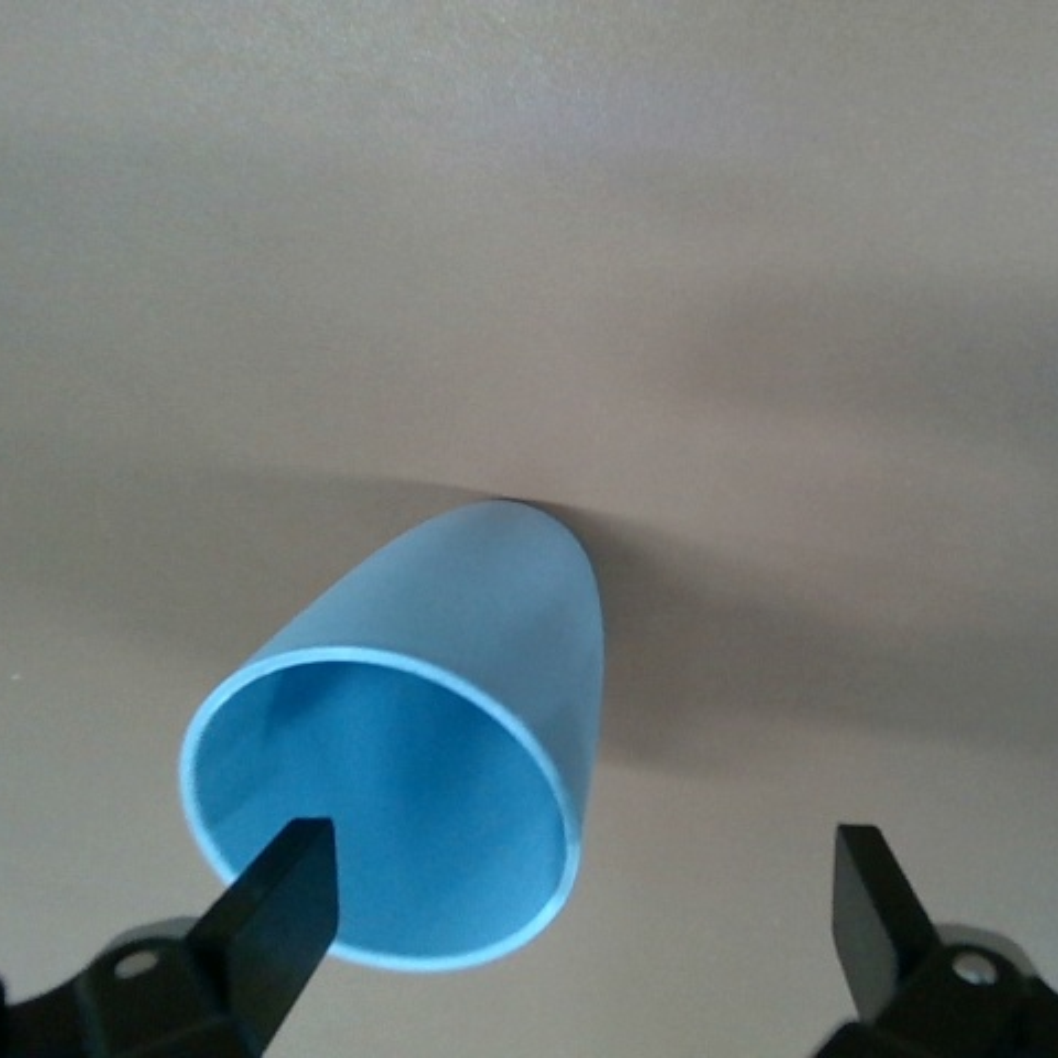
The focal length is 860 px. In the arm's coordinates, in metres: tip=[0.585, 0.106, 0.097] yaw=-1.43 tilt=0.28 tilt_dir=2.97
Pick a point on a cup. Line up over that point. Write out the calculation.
Cup: pixel (415, 748)
Where the gripper would land: (593, 842)
Gap right in the picture ~ -0.057 m
Gap up in the picture ~ -0.021 m, after correcting for the viewing angle (in raw pixels, the point is above the landing spot)
Picture right, in the arm's axes = (cos(yaw), sin(yaw)) = (cos(-1.43), sin(-1.43)) = (0.140, -0.990)
Picture up, in the arm's axes = (-sin(yaw), cos(yaw)) = (0.990, 0.140)
Move = gap right * picture right + gap up * picture up = -0.057 * (0.140, -0.990) + (-0.021) * (0.990, 0.140) = (-0.029, 0.053) m
Target = tip + move = (0.585, 0.106) + (-0.029, 0.053) = (0.556, 0.159) m
Length of the move = sqrt((-0.029)**2 + 0.053**2) = 0.060 m
Lined up to begin with (within 0.02 m)? 0.060 >= 0.02, so no
